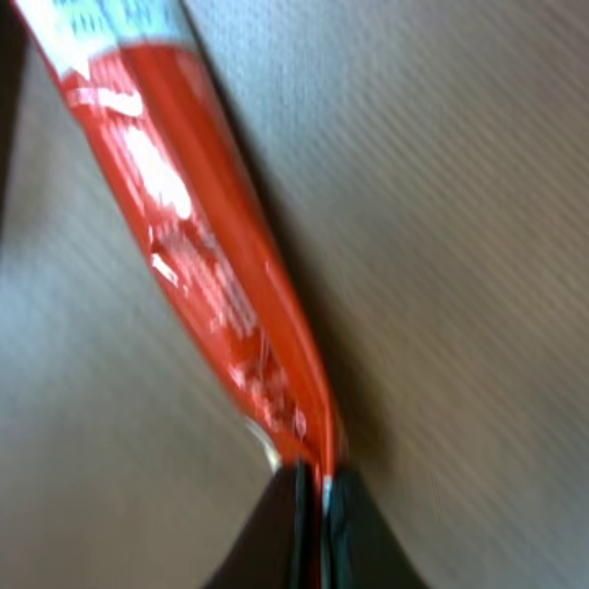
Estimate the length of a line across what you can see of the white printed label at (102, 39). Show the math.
True span ≈ 3.1 cm
Edges: (36, 39), (193, 39)
Span in the image = 193 - 36 = 157 px
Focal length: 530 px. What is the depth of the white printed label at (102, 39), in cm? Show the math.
Distance = focal length * true span / span in the image = 530 * 3.1 / 157 = 10.5 cm
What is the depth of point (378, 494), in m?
0.114
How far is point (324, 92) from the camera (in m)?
0.109
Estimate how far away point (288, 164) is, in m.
0.112
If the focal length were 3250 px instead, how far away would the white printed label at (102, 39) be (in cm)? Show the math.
Distance = focal length * true span / span in the image = 3250 * 3.1 / 157 = 64.2 cm
